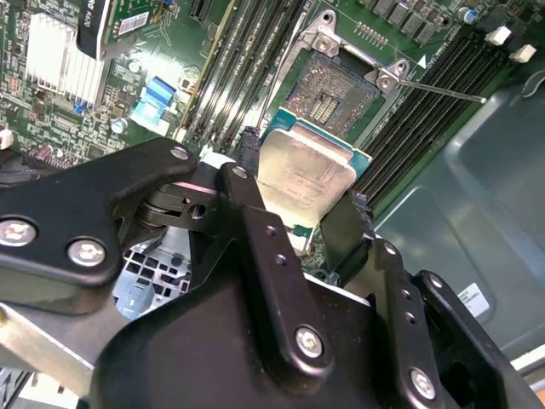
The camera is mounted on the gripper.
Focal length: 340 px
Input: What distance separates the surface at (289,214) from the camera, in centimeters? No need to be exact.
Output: 16 cm.
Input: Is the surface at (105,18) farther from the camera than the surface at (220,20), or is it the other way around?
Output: The surface at (220,20).
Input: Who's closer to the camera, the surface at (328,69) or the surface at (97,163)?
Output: The surface at (97,163).
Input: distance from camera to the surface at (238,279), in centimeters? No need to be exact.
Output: 8 cm.
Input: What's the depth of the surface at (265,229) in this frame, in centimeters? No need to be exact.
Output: 9 cm.
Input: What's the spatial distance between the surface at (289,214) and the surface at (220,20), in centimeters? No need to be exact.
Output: 13 cm.
